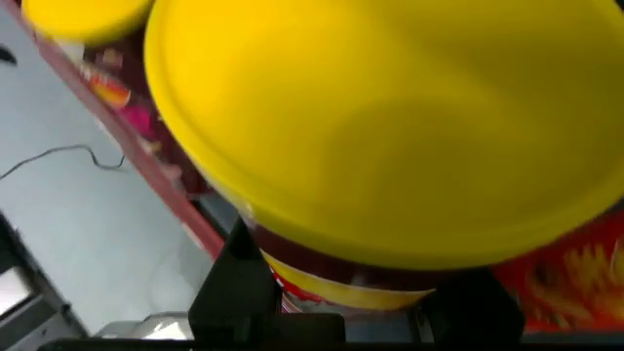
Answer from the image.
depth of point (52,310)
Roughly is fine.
43 cm.
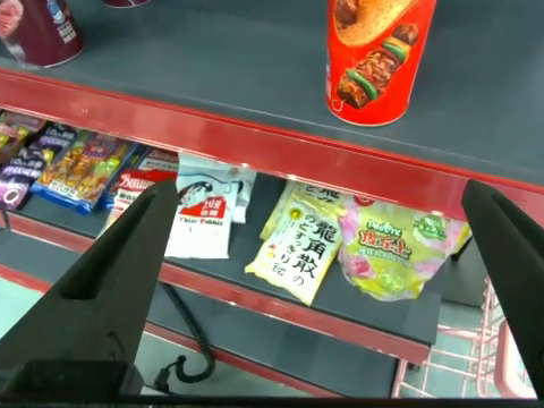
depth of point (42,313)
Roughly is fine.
7 cm.
